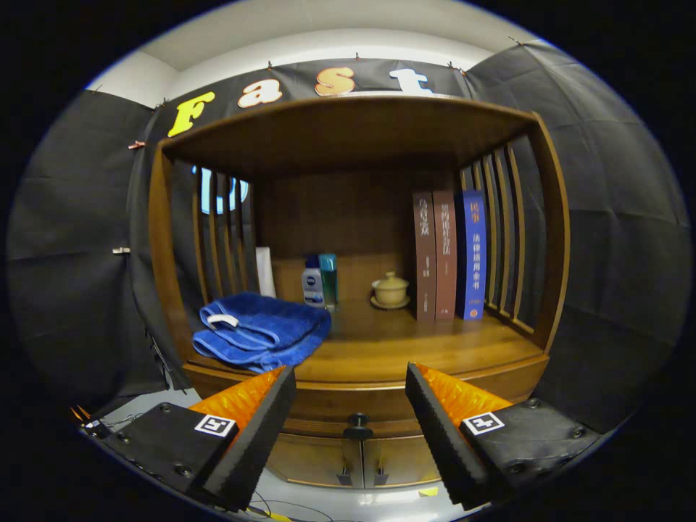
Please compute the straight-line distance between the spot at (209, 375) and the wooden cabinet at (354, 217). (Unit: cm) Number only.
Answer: 48
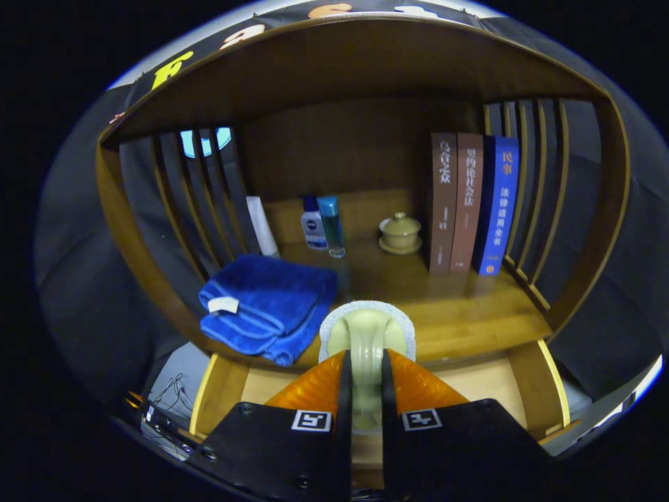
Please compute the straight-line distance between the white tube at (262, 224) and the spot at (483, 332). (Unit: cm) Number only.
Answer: 45
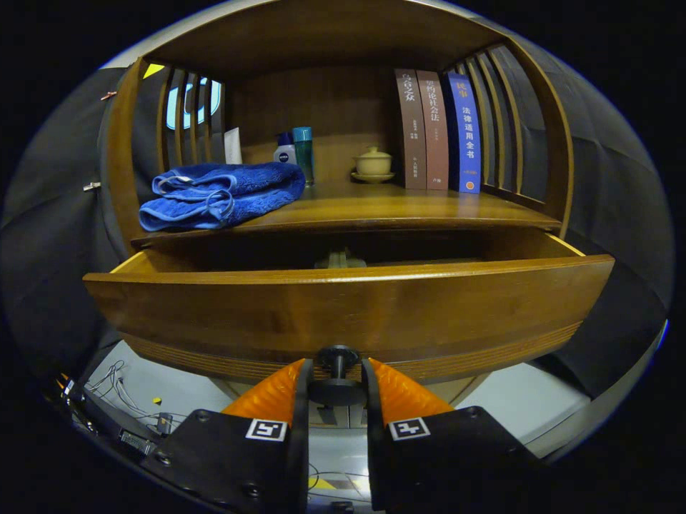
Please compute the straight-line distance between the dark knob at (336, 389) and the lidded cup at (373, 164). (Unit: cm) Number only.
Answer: 41
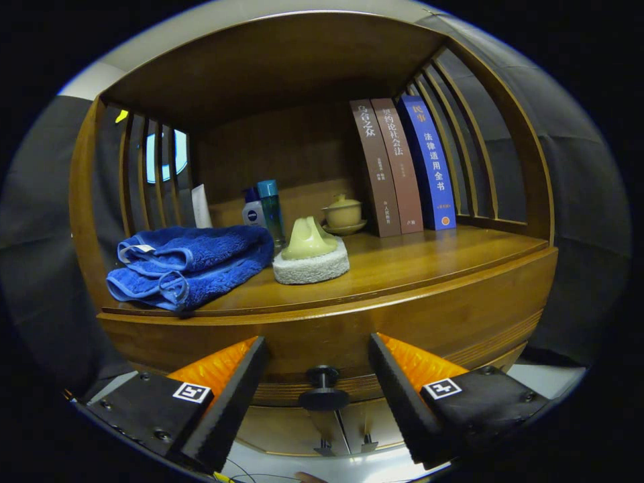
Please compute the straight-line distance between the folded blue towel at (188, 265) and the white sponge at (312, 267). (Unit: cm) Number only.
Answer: 11
